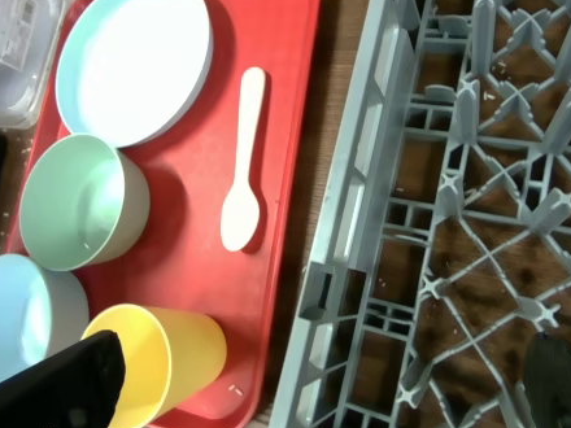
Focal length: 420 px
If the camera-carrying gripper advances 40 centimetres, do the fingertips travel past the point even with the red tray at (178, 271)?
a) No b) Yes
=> b) Yes
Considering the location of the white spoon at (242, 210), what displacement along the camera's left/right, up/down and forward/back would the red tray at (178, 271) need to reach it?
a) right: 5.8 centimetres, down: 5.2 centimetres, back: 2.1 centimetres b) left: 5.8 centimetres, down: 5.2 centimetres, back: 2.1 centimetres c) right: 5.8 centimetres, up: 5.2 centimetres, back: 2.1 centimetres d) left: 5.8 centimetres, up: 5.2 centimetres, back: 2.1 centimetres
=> c) right: 5.8 centimetres, up: 5.2 centimetres, back: 2.1 centimetres
